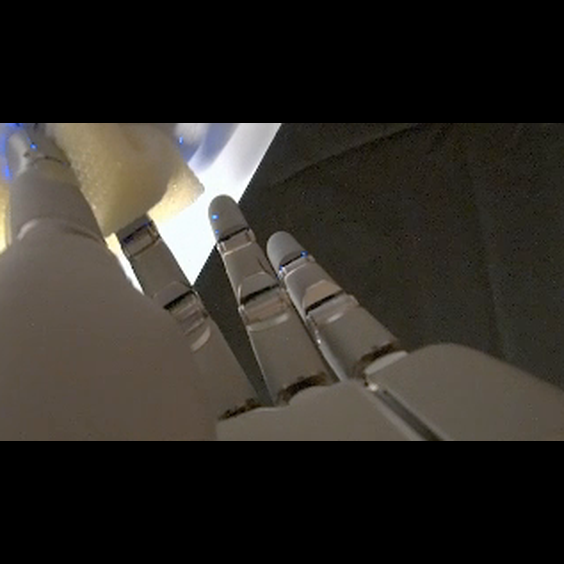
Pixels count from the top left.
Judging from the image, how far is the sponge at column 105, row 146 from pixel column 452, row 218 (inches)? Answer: 20
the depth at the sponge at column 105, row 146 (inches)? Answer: 4
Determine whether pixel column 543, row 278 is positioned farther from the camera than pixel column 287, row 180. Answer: no
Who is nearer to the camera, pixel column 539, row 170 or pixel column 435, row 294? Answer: pixel column 539, row 170
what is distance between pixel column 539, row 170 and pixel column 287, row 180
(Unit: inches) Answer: 12
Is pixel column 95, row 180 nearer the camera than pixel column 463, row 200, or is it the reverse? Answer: pixel column 95, row 180
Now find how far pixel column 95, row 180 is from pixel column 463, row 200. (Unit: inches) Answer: 20
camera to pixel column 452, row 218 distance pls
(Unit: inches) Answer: 21
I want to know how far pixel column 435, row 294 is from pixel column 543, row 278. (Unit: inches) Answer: 4
